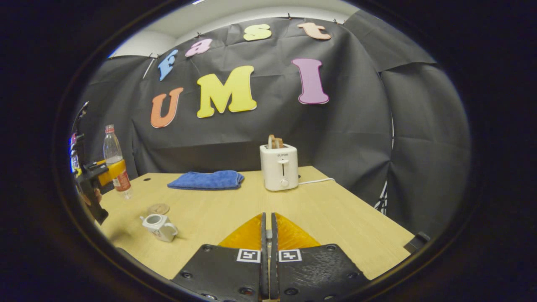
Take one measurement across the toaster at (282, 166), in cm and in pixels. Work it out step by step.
Actual size ~ 13.1 cm
Opposite edges: (261, 168), (297, 166)
Size in the image = sqrt((297 - 261)**2 + (168 - 166)**2) = 36 px
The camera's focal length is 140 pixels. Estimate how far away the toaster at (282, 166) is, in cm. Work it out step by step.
Distance = focal length * actual size / size in the image = 140 * 13.1 / 36 = 50.9 cm
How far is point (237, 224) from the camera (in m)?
0.316
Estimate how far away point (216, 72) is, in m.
0.650
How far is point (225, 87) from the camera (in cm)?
66.9
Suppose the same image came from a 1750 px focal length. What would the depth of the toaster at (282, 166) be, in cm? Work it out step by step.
Distance = focal length * actual size / size in the image = 1750 * 13.1 / 36 = 636.8 cm
